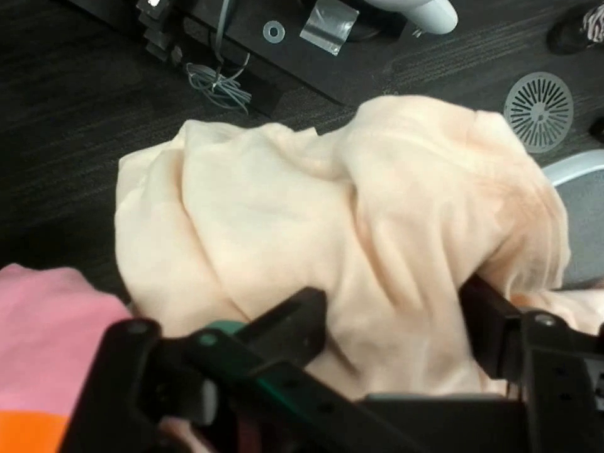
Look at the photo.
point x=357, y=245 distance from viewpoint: 6 inches
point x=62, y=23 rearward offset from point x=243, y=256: 36 inches
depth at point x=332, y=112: 48 inches
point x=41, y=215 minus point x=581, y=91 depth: -10 inches
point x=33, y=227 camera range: 44 inches
